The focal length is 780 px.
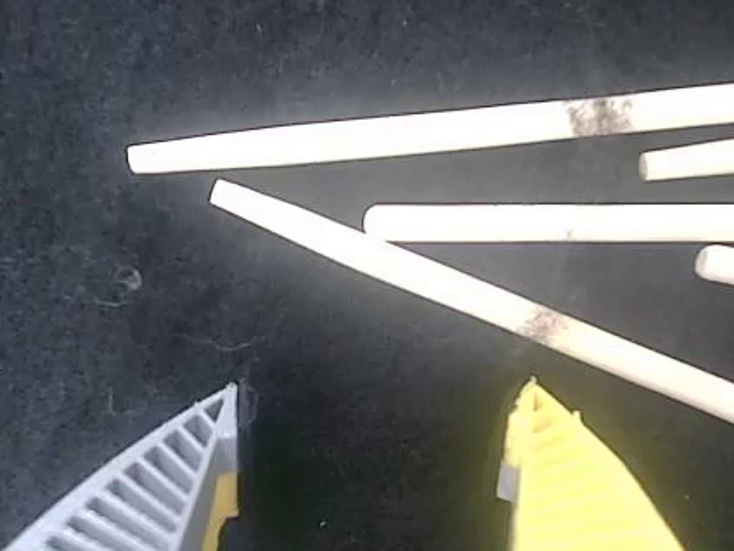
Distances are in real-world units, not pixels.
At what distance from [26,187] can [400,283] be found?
53 mm

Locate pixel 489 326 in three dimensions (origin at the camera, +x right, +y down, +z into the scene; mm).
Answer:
(17, 7, 107)

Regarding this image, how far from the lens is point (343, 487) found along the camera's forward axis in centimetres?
10.7

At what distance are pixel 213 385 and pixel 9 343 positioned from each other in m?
0.029

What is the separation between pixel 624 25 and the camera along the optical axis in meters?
0.107

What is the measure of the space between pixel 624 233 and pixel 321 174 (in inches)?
1.65

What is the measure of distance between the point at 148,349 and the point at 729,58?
3.46 inches

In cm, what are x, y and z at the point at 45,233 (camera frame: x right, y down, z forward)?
(-4.4, -0.6, 10.8)

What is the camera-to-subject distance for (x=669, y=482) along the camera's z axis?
0.107 metres

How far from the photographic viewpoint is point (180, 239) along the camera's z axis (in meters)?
0.108

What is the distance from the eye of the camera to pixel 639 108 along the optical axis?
4.21 inches

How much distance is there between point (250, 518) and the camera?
108mm

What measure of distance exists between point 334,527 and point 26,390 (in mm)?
47

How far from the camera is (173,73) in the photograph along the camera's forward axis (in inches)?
4.24

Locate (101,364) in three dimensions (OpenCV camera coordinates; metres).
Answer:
(-0.037, 0.012, 0.108)

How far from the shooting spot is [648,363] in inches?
4.21

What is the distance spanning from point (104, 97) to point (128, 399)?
0.042m

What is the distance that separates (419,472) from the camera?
107 millimetres
